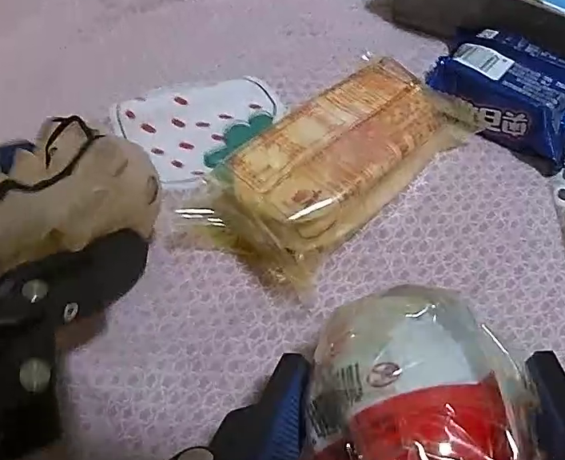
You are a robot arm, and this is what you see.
Prompt: what depth is the spot at column 286, row 249 at
(in cm) Reply in plain English.
Response: From the viewpoint of this photo, the spot at column 286, row 249 is 14.5cm away.

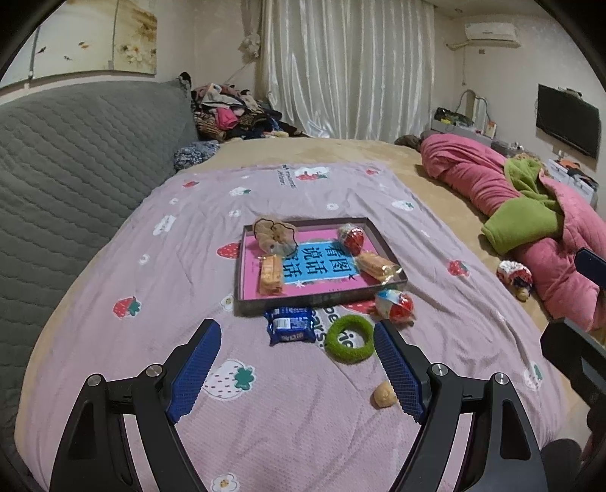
Prompt: what depth is the spot at column 225, row 270 at
(in cm) Reply in plain English.
Response: From the viewpoint of this photo, the spot at column 225, row 270 is 45.3cm away.

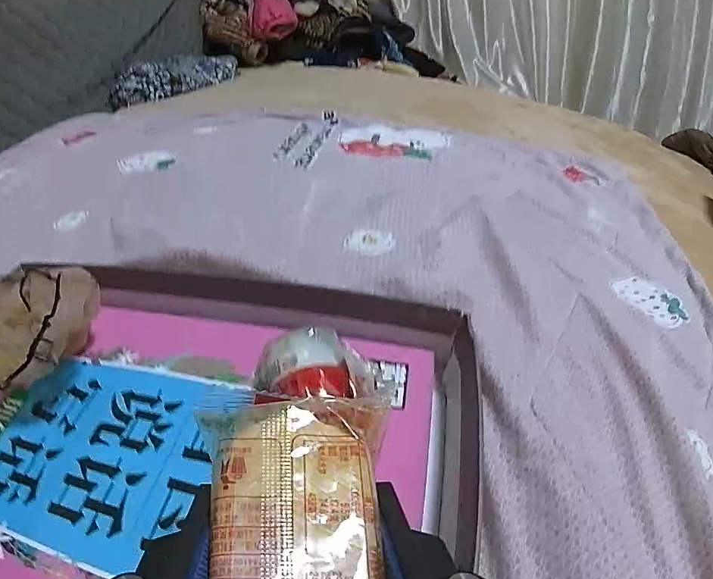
Prompt: what depth is the spot at column 252, row 358 at
(in cm) Reply in plain English.
Response: From the viewpoint of this photo, the spot at column 252, row 358 is 24.5cm away.

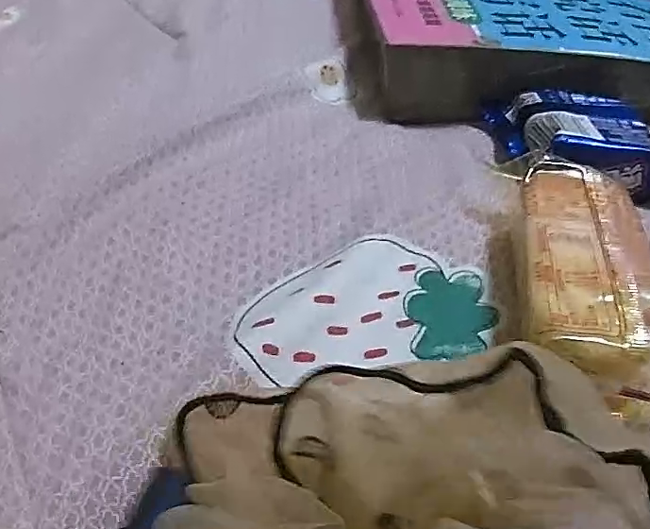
Prompt: what depth is the spot at column 278, row 105 at
(in cm) Reply in plain English.
Response: From the viewpoint of this photo, the spot at column 278, row 105 is 24.3cm away.

